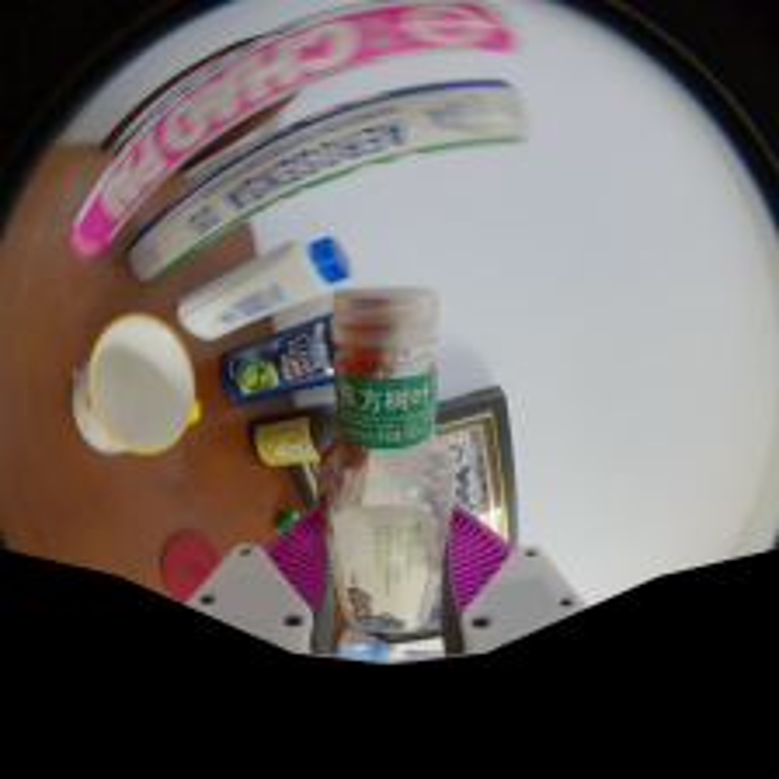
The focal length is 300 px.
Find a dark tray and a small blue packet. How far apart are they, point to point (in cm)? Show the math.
Dark tray: at (478, 432), depth ≈ 44.2 cm
Small blue packet: at (286, 359), depth ≈ 32.2 cm
Gap in the image plane ≈ 26.5 cm
Depth gap = 44.2 − 32.2 = 12.0 cm
Distance = √(gap in the image plane² + depth gap²) = √(26.5² + 12.0²) = 29.1 cm
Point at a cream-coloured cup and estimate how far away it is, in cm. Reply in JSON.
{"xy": [137, 384], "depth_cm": 18.8}
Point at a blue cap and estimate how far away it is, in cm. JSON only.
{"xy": [328, 259], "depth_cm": 26.1}
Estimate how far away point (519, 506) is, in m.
0.51
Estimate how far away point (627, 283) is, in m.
0.39
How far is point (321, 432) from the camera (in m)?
0.35
